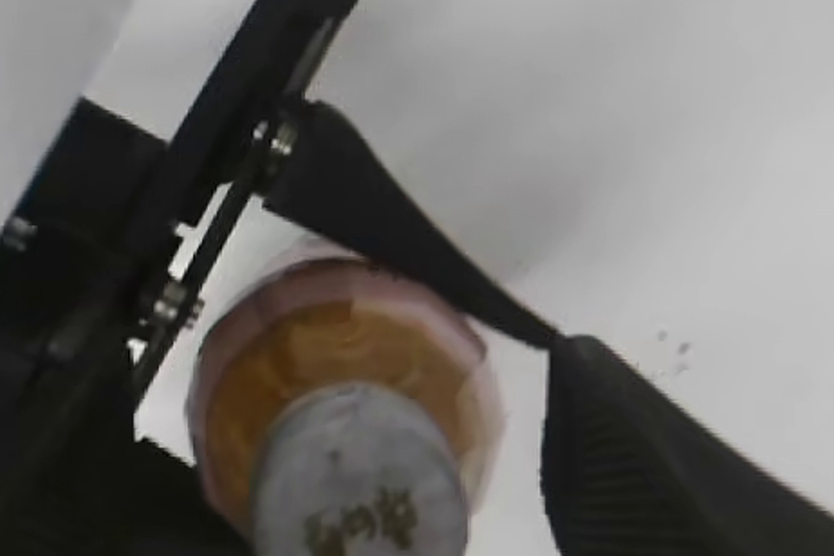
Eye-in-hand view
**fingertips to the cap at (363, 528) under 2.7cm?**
Yep

